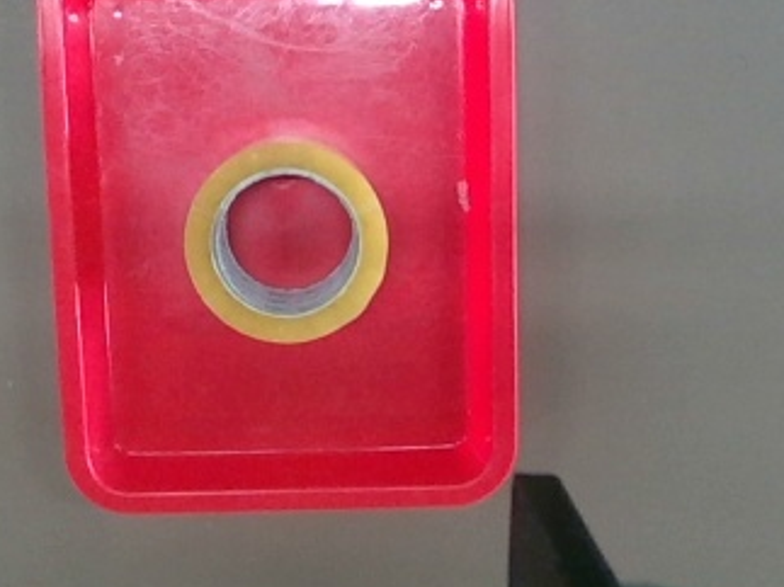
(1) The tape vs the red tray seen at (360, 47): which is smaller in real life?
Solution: tape
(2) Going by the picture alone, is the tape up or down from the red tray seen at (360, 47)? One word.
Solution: down
